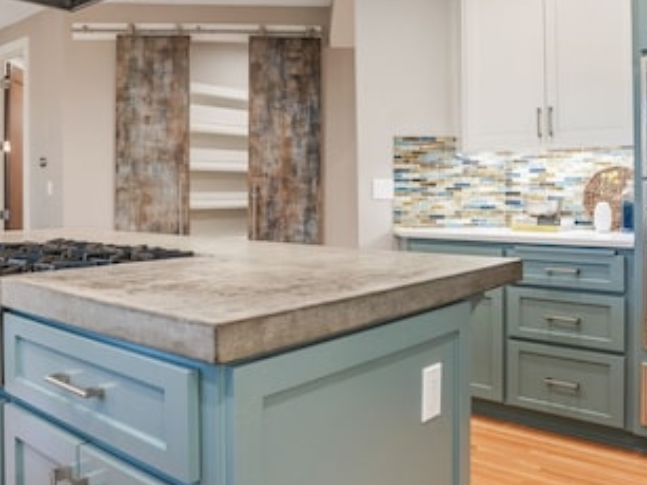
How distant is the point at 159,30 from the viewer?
484 centimetres

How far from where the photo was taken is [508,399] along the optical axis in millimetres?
3020

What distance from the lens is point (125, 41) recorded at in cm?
486

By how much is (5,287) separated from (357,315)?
763 millimetres

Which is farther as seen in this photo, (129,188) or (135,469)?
(129,188)

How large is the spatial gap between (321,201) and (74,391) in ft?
12.7

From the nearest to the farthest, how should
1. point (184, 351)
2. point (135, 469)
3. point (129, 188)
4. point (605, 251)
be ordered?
point (184, 351) < point (135, 469) < point (605, 251) < point (129, 188)

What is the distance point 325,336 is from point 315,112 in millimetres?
4038

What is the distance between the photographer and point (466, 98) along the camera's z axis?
3.26m

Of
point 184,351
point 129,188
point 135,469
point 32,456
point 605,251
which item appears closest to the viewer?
point 184,351

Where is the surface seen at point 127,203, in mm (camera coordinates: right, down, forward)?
(-1507, -316, 4938)

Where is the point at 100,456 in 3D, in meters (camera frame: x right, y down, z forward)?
(-0.39, 0.37, 1.16)

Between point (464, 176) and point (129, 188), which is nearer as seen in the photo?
point (464, 176)

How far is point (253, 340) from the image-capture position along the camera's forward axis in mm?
941

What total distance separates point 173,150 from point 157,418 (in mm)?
4154

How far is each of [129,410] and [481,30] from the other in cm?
273

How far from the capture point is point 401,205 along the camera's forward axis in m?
3.49

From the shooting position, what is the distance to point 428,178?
11.5 feet

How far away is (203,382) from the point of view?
3.24 feet

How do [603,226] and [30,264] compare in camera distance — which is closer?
[30,264]

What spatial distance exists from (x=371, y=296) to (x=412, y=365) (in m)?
0.27

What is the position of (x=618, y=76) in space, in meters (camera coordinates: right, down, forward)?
(1.33, -0.75, 2.80)

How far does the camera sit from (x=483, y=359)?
10.1 ft
